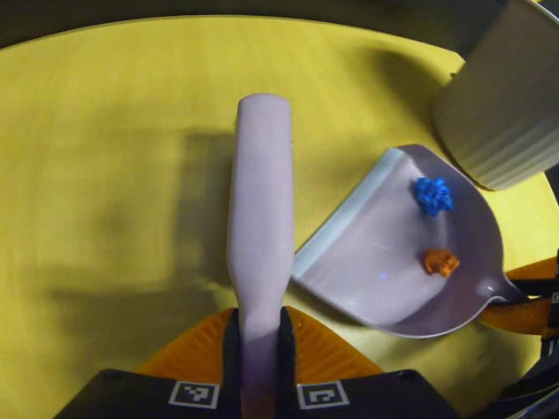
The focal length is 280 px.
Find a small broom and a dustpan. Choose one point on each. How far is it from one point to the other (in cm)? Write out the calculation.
Small broom: pixel (259, 215), depth ≈ 13.4 cm
Dustpan: pixel (368, 258), depth ≈ 21.6 cm
Difference across the image ≈ 10.5 cm
Depth difference = 21.6 - 13.4 = 8.2 cm
Total distance = √(difference across the image² + depth difference²) = √(10.5² + 8.2²) = 13.3 cm
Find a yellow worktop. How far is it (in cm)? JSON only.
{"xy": [68, 215], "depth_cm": 18.7}
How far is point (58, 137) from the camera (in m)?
0.21
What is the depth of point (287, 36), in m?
0.32
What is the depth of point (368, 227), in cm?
22.8
